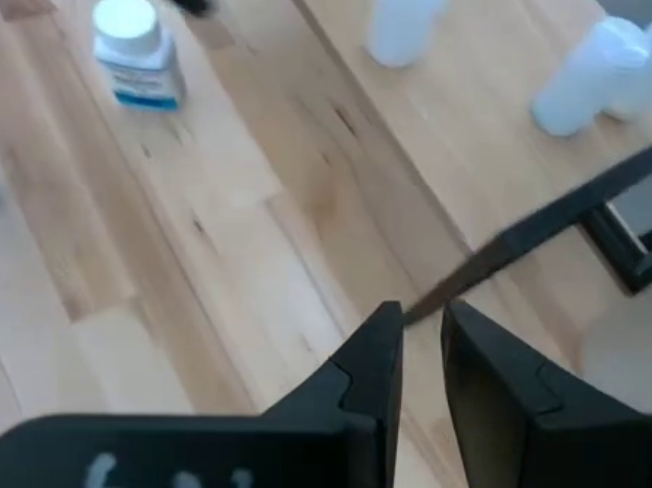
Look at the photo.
1. the point at 324,244 vs the point at 482,149, which is further away
the point at 324,244
2. Is the point at 448,225 further back in the scene than the point at 617,289? (Y/N)
N
3. Find the distance between the point at 309,42 and the point at 616,107. [m]
about 0.291 m
4. camera to the point at 309,42 distance pls
[m]
about 0.457 m
5. Work out how far the point at 616,107 is from the camera's viewpoint. [m]
about 0.263 m
6. How far off is the point at 448,96 from whoever took this picture, in m?
about 0.265 m
7. Can you estimate how far the point at 448,96 is from the point at 617,289, in m?
about 0.258 m
8. how far between the point at 324,244 and the point at 482,149
[m]
about 0.164 m
